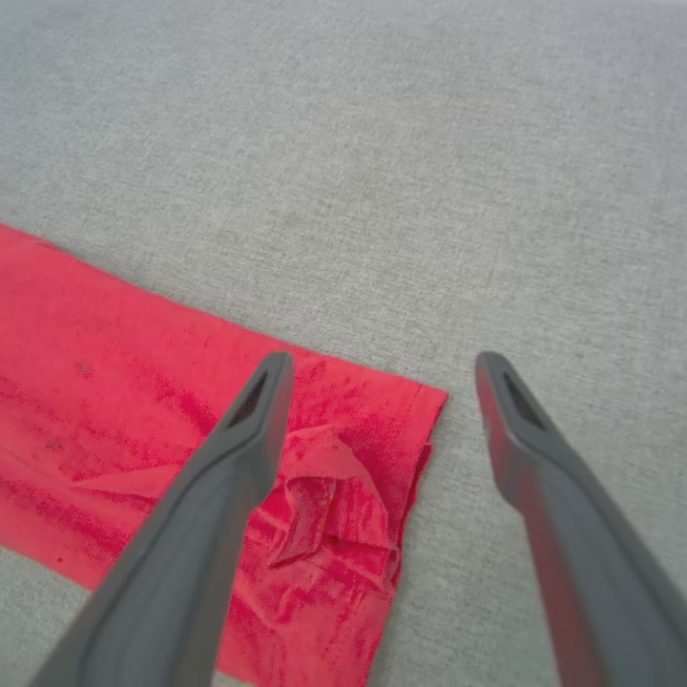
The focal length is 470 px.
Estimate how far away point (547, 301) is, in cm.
21.1
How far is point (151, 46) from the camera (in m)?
0.320
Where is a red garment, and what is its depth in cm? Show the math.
Pixel: (21, 387)
Edge pixels: (17, 550), (120, 279)
Apparent span = sqrt((120 - 17)^2 + (550 - 279)^2) = 290 px
Actual span: about 12.9 cm
Distance = focal length * actual span / apparent span = 470 * 12.9 / 290 = 20.9 cm
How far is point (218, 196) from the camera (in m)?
0.255
